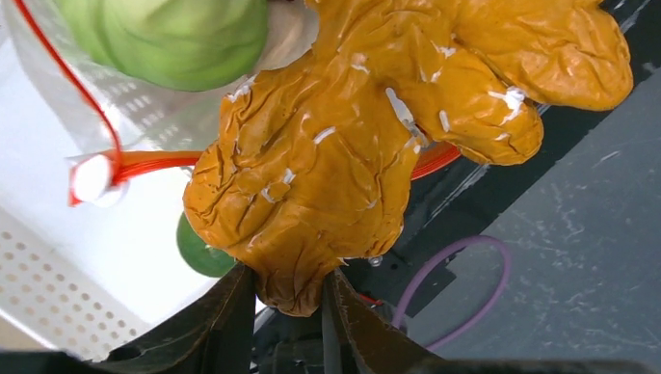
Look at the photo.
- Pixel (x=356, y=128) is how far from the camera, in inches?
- 4.3 inches
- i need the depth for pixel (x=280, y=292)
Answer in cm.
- 13.0 centimetres
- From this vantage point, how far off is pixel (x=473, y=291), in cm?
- 42.9 centimetres
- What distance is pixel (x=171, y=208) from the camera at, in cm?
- 38.3 centimetres
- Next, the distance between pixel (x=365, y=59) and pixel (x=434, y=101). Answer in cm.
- 2.0 centimetres
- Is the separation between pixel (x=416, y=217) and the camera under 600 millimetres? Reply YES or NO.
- YES
